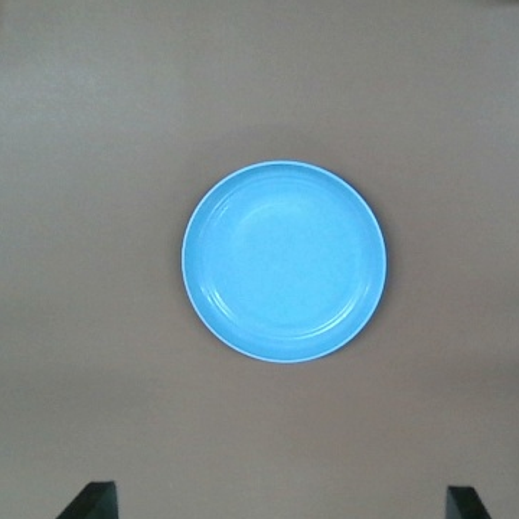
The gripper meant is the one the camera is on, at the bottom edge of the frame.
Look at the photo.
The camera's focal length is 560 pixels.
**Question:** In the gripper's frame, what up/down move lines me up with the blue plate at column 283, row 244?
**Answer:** up: 6.5 centimeters

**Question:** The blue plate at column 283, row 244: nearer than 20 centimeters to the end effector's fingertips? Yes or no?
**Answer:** no

